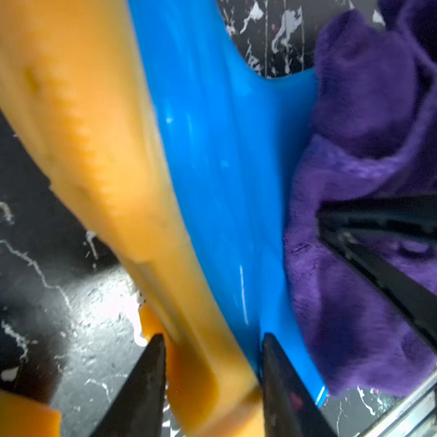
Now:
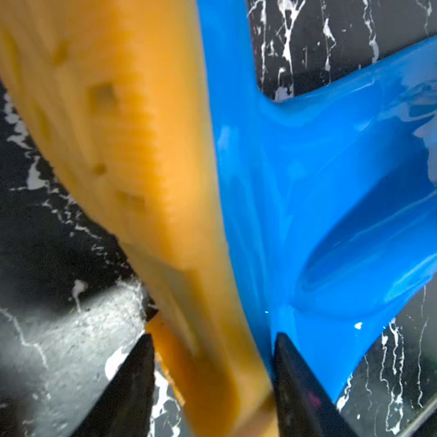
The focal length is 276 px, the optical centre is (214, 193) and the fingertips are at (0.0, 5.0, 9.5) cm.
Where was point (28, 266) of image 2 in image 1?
[41, 213]
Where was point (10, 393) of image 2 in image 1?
[40, 331]
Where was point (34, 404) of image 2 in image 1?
[63, 341]
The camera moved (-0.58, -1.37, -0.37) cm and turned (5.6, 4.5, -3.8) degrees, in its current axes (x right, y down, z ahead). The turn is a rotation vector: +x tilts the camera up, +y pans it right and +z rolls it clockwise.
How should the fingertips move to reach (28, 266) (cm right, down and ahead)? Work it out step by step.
In image 1: (41, 213)
Lens distortion: small, but non-square pixels can throw off triangulation
Estimated depth: about 10.5 cm
Right of the camera: about -7.1 cm
Down from the camera: about 2.6 cm
From the fingertips = (right, down, depth) - fingertips = (-7.1, 2.6, 10.5) - (0.0, 5.0, 9.5) = (-7.1, -2.4, 1.0) cm
Would closing now pinch that exact spot? no
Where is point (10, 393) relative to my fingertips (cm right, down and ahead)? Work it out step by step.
In image 1: (40, 331)
Lens distortion: small
Without the rotation = (40, 331) rotated by (-5.6, -4.5, 3.8) degrees = (-14, 362)
Shift in y = 362 - 393 = -31 px
Pixels from centre = 362 - 193 = 169 px
Depth = (focal length * move down - pixels from centre * move ahead) / shift = (276 * (-1.37) - 169 * (-0.37)) / (-31) = (-378.12 - (-62.53)) / (-31) = -315.59 / (-31) = 10.2 cm
Right of the camera: about -7.5 cm
Down from the camera: about 7.0 cm
From the fingertips = (right, down, depth) - fingertips = (-7.5, 7.0, 10.2) - (0.0, 5.0, 9.5) = (-7.5, 2.0, 0.7) cm
Would closing now pinch that exact spot? no
